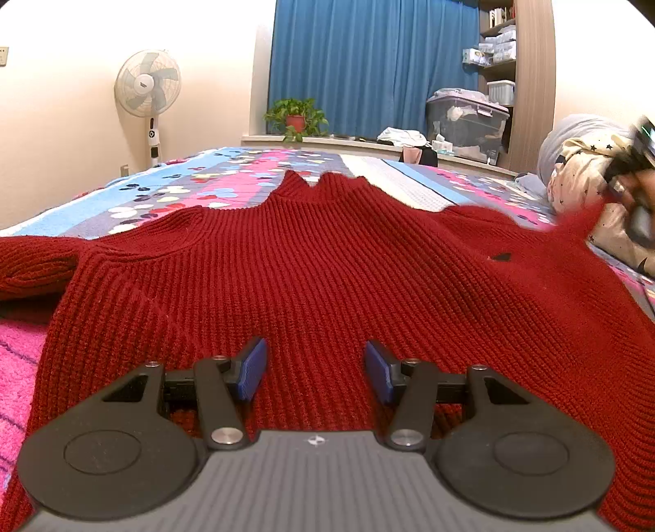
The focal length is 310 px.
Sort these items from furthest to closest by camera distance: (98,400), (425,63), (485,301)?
(425,63) > (485,301) > (98,400)

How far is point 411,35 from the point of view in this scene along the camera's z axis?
189.0 cm

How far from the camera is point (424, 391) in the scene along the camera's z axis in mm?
80

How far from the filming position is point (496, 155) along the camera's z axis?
1.85 meters

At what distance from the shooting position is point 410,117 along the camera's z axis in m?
2.21

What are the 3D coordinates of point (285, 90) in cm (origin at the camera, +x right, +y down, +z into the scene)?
(-27.4, -151.1, 217.2)

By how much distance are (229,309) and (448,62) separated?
9.471 ft

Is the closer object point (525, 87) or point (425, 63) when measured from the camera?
point (525, 87)

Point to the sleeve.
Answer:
[573, 225]

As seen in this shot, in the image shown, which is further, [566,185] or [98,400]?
[566,185]

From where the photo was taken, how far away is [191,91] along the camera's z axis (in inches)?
62.54

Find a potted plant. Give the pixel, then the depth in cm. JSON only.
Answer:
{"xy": [297, 119], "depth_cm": 188.0}

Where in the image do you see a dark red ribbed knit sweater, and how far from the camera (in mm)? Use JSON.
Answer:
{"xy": [328, 266], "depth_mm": 204}

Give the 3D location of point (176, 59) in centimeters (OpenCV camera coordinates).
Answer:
(-94.2, -142.5, 148.3)

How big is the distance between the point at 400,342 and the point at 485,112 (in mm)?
2229

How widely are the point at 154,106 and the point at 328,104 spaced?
1382mm

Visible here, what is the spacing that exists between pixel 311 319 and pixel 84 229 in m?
0.33

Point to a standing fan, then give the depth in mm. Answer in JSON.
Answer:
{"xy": [147, 90], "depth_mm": 1303}

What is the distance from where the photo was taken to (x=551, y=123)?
1.59m

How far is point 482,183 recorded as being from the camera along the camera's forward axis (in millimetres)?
1139

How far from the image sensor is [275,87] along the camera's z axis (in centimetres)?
215.6
